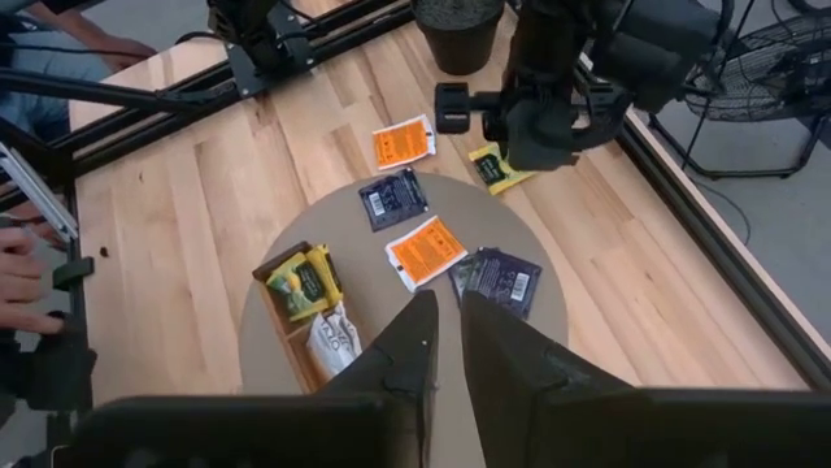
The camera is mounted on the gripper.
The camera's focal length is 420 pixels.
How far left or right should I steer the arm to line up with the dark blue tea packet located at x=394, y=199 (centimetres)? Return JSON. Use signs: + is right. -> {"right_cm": -3.4}
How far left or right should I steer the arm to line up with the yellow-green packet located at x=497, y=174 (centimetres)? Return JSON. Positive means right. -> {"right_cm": 9.6}
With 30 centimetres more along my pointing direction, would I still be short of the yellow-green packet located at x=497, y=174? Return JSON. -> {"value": true}
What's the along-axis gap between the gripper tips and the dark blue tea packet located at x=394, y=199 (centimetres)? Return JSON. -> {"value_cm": 42.1}
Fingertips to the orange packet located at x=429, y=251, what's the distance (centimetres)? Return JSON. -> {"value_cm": 39.2}
